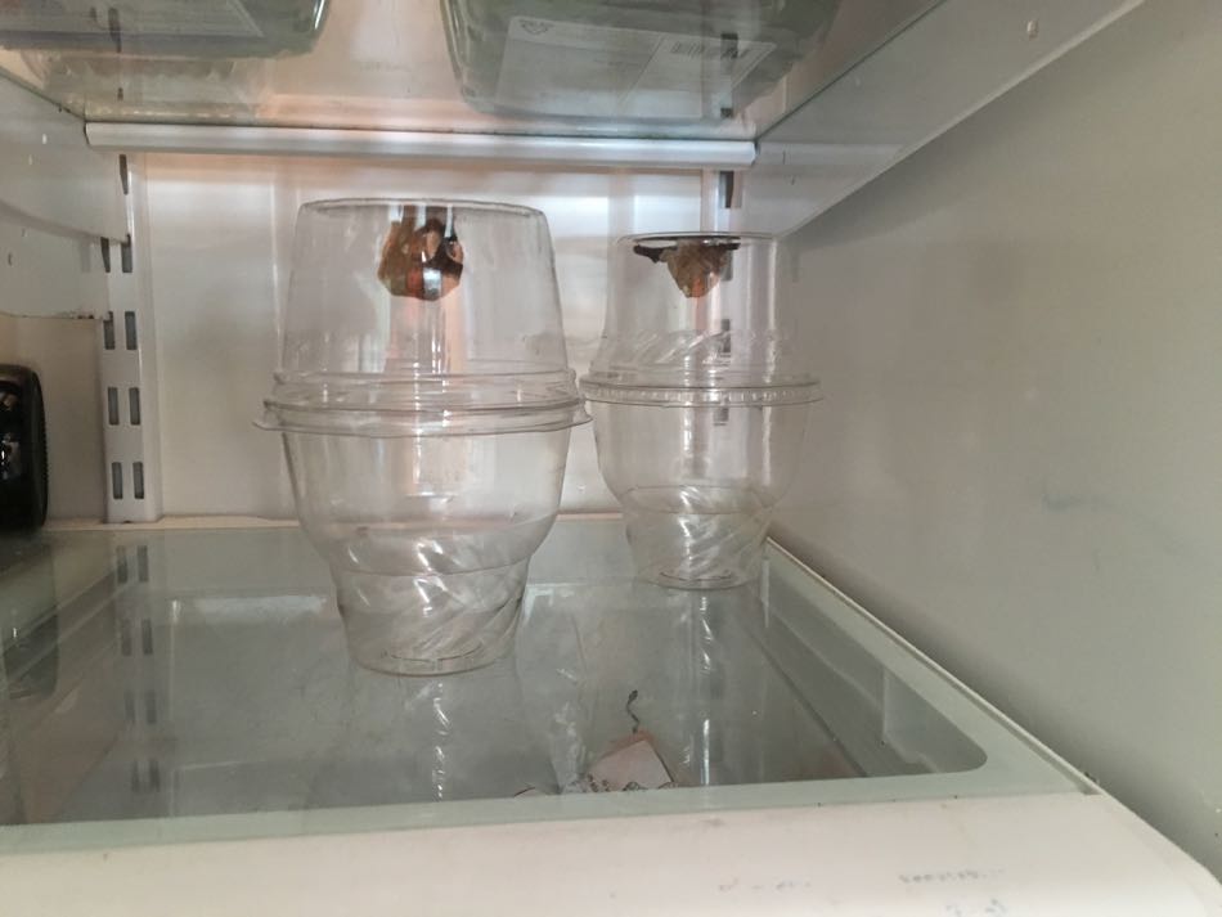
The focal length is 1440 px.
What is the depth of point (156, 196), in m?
0.57
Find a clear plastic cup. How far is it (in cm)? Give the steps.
Pixel: (423, 421)
Edge pixels: (419, 205), (431, 671)
Apparent size = sqrt((431 - 419)^2 + (671 - 205)^2) = 466 px
Real size: about 14.3 cm
Distance = focal length * real size / apparent size = 1440 * 14.3 / 466 = 44.2 cm
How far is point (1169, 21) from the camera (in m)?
0.34
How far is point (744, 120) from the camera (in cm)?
54.6
